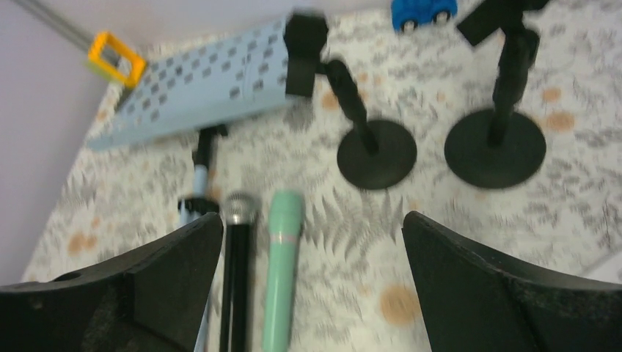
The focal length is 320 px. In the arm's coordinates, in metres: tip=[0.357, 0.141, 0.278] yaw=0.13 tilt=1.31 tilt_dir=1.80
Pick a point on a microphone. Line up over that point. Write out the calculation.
Microphone: pixel (286, 215)
Spot straight below the gripper: (398, 279)
Error right in the picture ≈ -0.130 m
Error up in the picture ≈ 0.084 m
Picture right, in the arm's axes = (cos(yaw), sin(yaw)) = (cos(0.13), sin(0.13)) = (0.992, 0.130)
Picture up, in the arm's axes = (-sin(yaw), cos(yaw)) = (-0.130, 0.992)
Move = error right · picture right + error up · picture up = -0.130 · (0.992, 0.130) + 0.084 · (-0.130, 0.992) = (-0.140, 0.066) m
Target = tip + move = (0.357, 0.141) + (-0.140, 0.066) = (0.217, 0.207) m
Length of the move = √((-0.140)² + 0.066²) = 0.155 m
Already lined up (within 0.02 m)? 0.155 ≥ 0.02, so no
